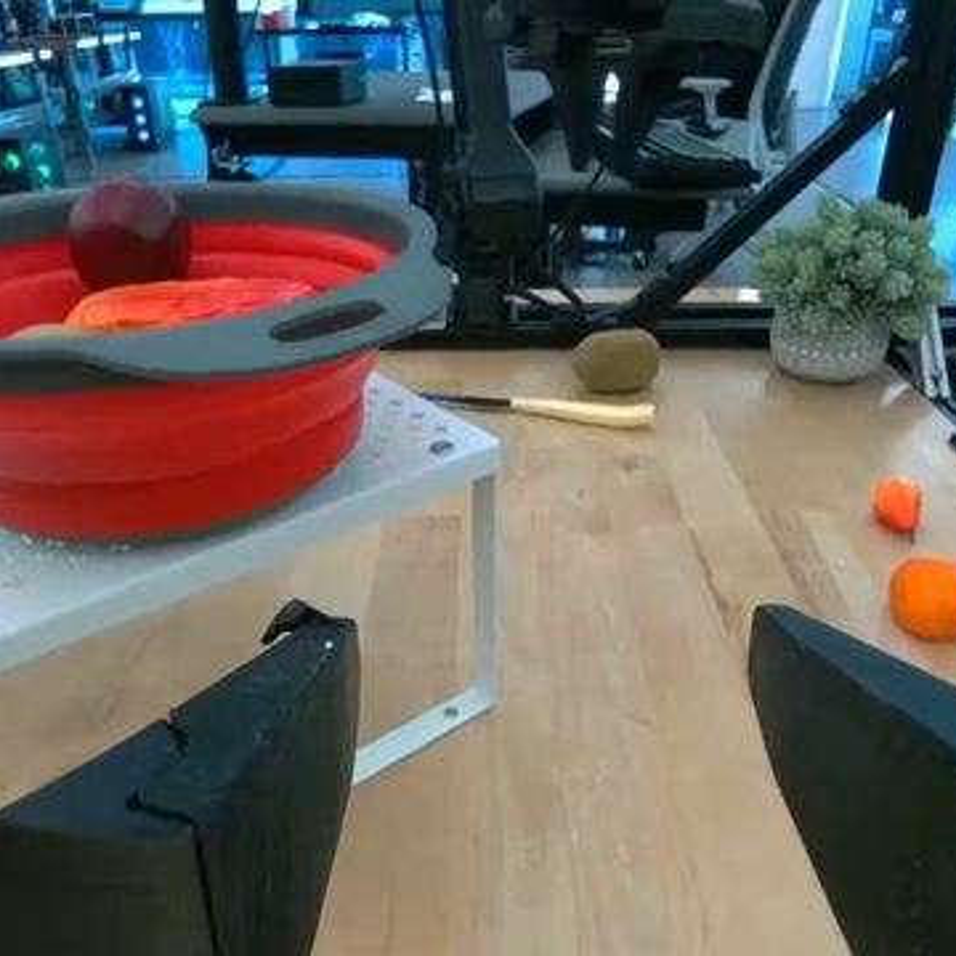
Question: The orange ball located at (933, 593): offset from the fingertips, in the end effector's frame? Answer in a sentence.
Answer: Measured from the fingertips in the gripper's own frame, the orange ball located at (933, 593) lies 0.220 m right, 0.141 m down and 0.289 m forward.

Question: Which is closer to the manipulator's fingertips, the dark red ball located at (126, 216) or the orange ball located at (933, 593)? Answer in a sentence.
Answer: Given the dark red ball located at (126, 216) and the orange ball located at (933, 593), the closer one to the gripper is the dark red ball.

